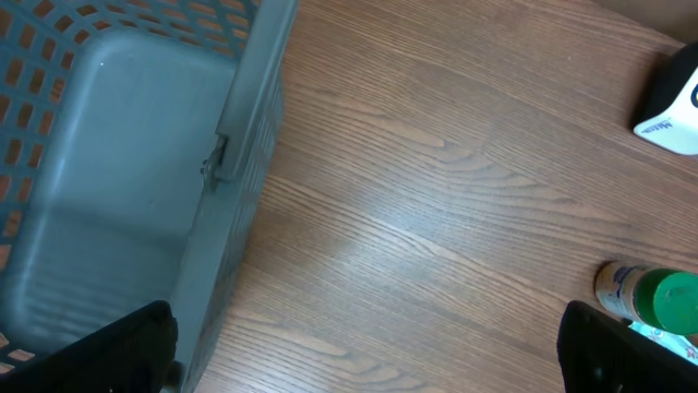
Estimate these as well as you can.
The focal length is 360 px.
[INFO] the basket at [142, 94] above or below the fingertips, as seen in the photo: above
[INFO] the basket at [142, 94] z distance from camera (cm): 40.6
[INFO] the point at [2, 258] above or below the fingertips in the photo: above
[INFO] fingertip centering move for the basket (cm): left 24.1, up 0.0
